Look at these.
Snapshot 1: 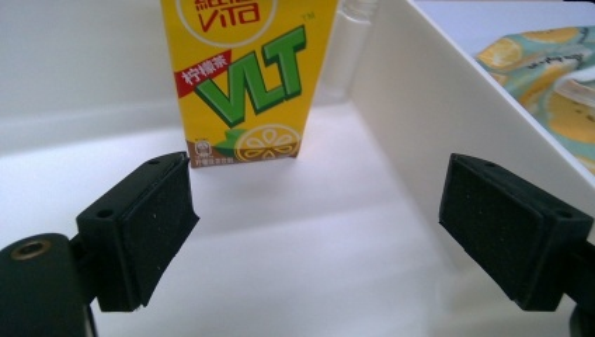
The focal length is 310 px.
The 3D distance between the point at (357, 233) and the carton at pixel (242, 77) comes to 100 millimeters.
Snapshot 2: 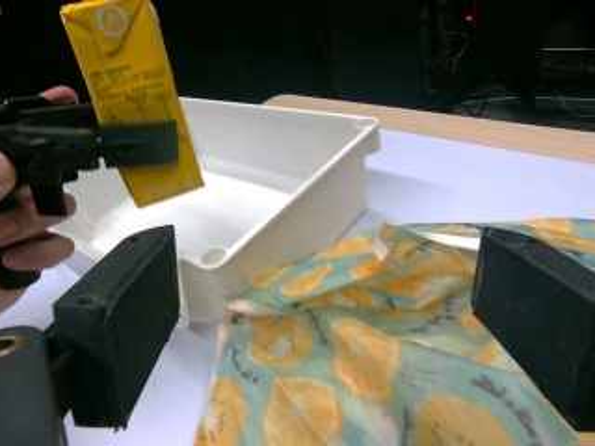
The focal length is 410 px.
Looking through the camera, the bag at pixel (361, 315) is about 245 millimeters away.
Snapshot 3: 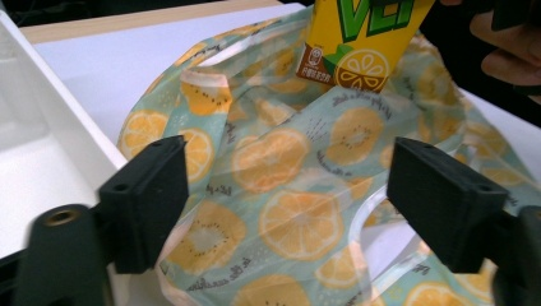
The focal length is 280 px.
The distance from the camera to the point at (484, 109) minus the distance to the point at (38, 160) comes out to 160 millimeters.
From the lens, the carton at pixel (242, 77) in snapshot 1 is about 130 millimeters away.
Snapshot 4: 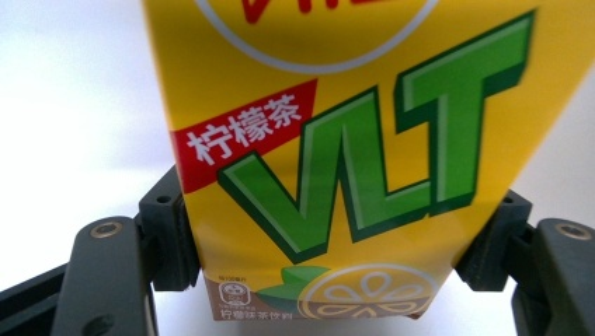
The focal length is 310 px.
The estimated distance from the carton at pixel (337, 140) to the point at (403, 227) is 28 millimeters.
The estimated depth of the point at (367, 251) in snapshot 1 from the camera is 161 millimeters.
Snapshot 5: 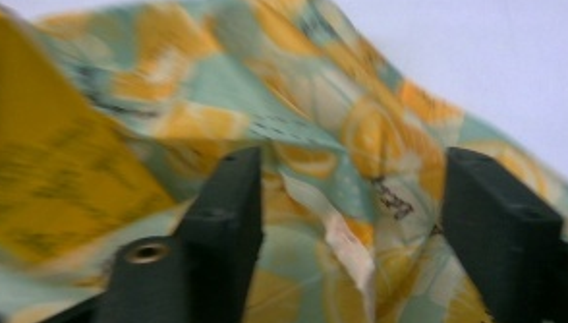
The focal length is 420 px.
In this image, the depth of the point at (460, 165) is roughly 86 millimeters.
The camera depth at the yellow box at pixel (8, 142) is 110 millimeters.
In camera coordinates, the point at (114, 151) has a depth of 130 millimeters.
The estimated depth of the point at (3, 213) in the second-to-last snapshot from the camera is 126 millimeters.
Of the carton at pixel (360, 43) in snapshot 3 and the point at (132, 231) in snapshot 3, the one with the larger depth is the carton at pixel (360, 43) in snapshot 3.
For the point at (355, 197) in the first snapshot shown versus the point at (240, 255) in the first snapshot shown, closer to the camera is the point at (240, 255) in the first snapshot shown.
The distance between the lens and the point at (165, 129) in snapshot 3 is 168 millimeters.
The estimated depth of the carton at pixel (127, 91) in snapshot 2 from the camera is 205 millimeters.
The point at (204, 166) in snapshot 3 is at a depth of 146 millimeters.
